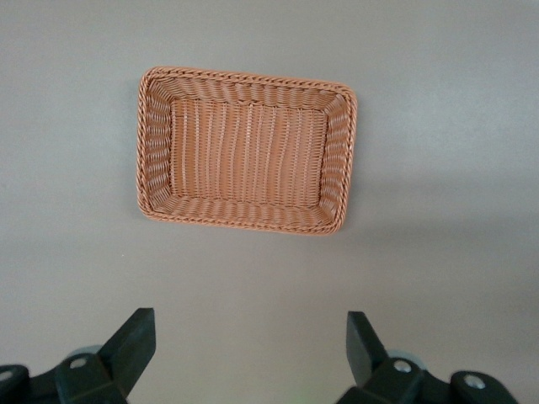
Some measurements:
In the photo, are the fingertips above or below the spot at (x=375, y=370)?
above

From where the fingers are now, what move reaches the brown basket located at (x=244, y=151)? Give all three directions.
3.9 cm left; 12.2 cm up; 42.4 cm forward

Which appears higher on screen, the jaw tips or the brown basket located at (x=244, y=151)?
the brown basket located at (x=244, y=151)

